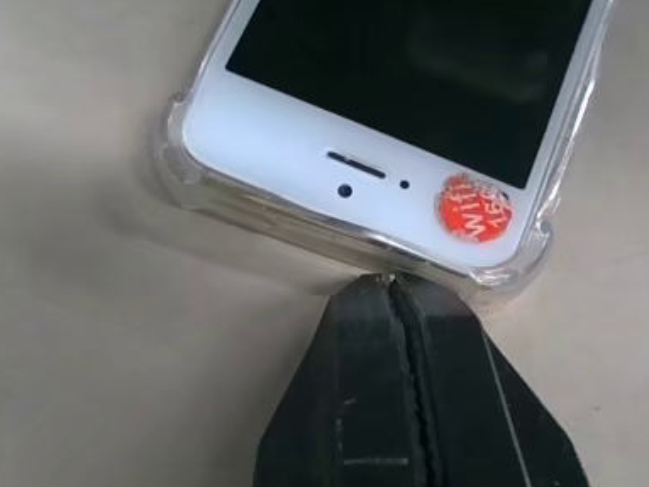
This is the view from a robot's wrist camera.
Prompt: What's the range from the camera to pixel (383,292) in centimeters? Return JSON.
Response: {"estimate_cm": 9.1}

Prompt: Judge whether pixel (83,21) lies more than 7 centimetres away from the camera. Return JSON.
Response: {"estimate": true}

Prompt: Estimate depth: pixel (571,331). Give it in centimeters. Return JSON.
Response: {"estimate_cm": 10.2}

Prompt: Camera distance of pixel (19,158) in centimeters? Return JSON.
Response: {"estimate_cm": 10.0}

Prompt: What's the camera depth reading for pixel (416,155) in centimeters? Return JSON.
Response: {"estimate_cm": 10.4}

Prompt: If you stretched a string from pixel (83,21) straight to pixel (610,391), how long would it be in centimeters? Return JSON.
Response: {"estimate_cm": 10.1}

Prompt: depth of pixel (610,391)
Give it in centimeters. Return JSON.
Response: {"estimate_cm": 9.9}

